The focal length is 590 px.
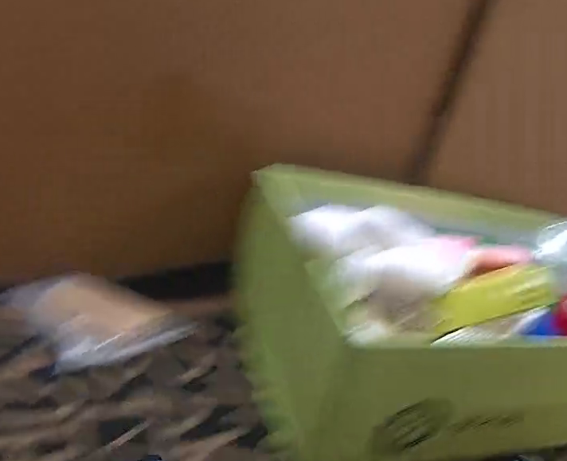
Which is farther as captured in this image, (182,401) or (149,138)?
(149,138)

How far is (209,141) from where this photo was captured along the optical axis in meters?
0.36

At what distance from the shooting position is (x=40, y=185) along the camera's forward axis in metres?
0.34

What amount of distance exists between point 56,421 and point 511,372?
20.4 cm

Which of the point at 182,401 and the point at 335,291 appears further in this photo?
the point at 182,401

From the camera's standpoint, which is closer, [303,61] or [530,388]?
[530,388]

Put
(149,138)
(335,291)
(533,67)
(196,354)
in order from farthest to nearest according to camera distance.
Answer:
(533,67), (149,138), (196,354), (335,291)

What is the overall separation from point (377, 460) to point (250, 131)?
0.704 ft

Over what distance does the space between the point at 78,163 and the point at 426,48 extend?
0.767 feet

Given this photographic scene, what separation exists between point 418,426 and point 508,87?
0.27m

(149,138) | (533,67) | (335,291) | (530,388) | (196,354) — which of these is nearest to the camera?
(335,291)

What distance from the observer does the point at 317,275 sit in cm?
23.3

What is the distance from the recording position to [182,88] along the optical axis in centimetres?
34.2

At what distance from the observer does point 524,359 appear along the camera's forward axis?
0.805ft

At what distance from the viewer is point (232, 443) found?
0.25 metres

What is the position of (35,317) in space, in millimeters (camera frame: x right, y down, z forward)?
(-134, 43, 297)

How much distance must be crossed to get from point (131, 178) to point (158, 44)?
0.08 meters

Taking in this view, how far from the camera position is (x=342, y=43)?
360 millimetres

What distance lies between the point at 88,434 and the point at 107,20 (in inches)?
8.53

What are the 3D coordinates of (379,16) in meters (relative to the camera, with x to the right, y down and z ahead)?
(0.058, -0.138, 0.358)

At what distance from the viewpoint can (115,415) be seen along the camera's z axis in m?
0.25

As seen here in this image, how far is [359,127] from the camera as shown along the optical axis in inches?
15.53

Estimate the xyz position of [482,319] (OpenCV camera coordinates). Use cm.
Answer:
(9.3, 4.0, 26.4)
